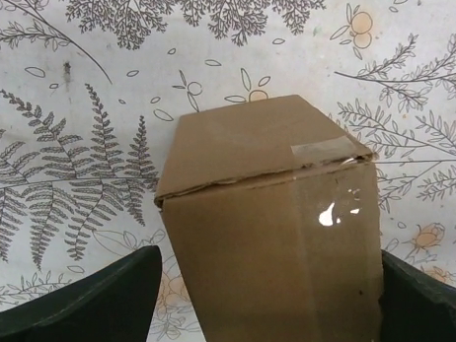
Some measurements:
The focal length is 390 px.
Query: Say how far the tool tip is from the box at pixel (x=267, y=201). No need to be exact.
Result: Around 0.05 m to the box at pixel (x=267, y=201).
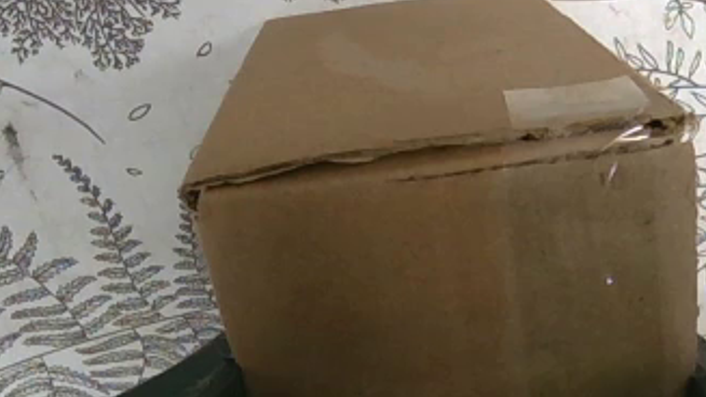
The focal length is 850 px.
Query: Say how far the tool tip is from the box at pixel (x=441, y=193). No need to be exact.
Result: Around 0.05 m to the box at pixel (x=441, y=193).
